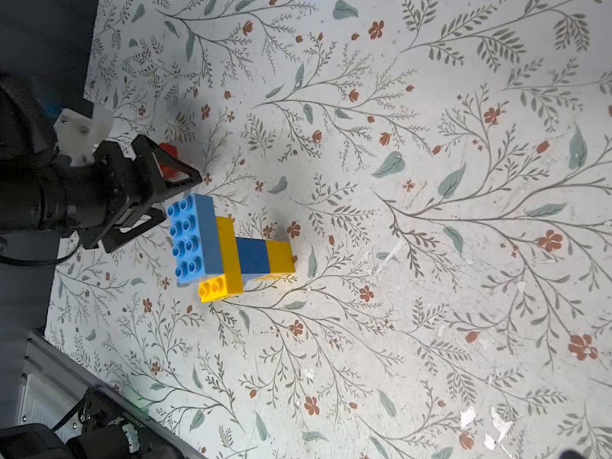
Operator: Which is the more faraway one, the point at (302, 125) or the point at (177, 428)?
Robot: That would be the point at (177, 428).
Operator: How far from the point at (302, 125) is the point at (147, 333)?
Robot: Around 33.0 centimeters, point to point.
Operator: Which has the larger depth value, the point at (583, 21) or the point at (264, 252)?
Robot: the point at (264, 252)
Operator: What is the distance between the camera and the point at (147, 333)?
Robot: That's 54.0 centimeters.
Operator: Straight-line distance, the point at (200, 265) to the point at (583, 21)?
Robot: It's about 34.2 centimeters.
